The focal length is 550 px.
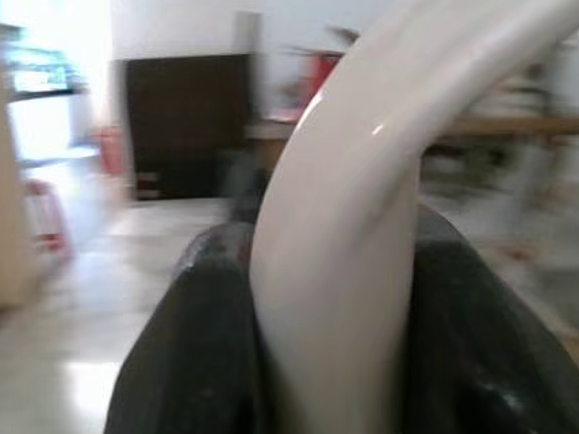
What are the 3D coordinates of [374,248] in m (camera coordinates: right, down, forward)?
(0.009, 0.003, 0.060)

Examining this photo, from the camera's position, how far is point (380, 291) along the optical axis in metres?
0.062

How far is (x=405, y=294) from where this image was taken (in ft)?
0.209

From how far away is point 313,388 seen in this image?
6.7 cm

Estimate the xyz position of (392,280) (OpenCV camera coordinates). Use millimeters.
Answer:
(12, 7, 62)

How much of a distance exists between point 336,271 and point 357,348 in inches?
0.43

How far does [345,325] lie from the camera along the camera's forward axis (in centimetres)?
6.2

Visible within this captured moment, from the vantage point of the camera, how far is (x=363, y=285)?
2.40 inches

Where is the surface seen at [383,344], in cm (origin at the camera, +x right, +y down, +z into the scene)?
(1.1, 1.5, 6.6)

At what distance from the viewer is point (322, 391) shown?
2.63 inches

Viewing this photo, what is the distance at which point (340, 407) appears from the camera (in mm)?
68

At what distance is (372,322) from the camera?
2.49 inches

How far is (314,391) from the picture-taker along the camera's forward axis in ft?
0.219
